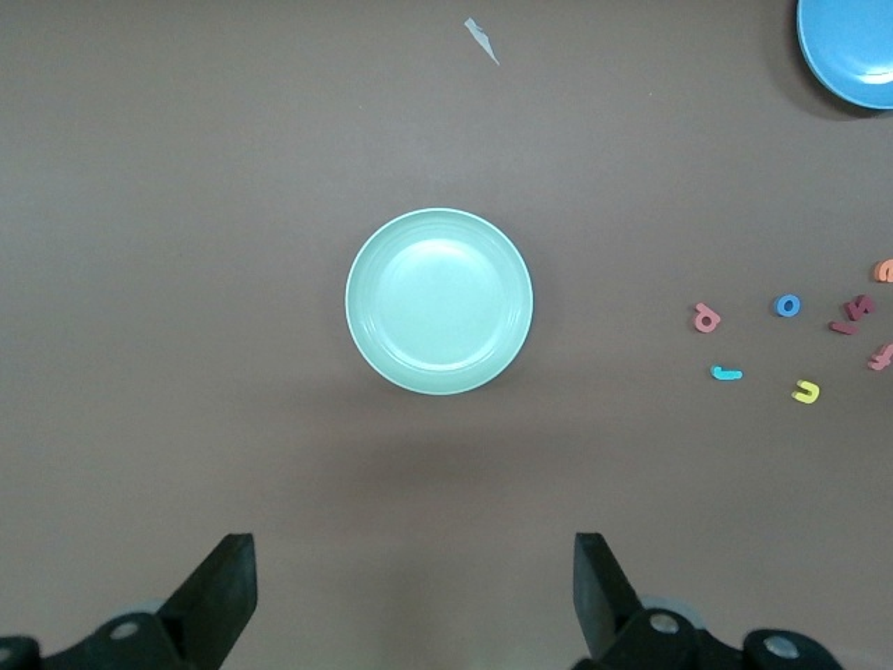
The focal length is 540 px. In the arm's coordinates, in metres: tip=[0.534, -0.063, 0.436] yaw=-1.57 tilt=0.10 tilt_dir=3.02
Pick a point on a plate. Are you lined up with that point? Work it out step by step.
Plate: at (438, 300)
Where the gripper would land: (446, 324)
Gap right in the image ≈ -0.007 m
Gap up in the image ≈ 0.026 m
Image right, in the arm's axes = (cos(yaw), sin(yaw)) = (cos(-1.57), sin(-1.57)) = (0.001, -1.000)
Image up, in the arm's axes = (-sin(yaw), cos(yaw)) = (1.000, 0.001)
Move = gap right · image right + gap up · image up = -0.007 · (0.001, -1.000) + 0.026 · (1.000, 0.001) = (0.026, 0.007) m
Target = tip + move = (0.534, -0.063) + (0.026, 0.007) = (0.560, -0.056) m
Distance to move = √(0.026² + 0.007²) = 0.027 m
Lined up (within 0.02 m)? 0.027 ≥ 0.02, so no
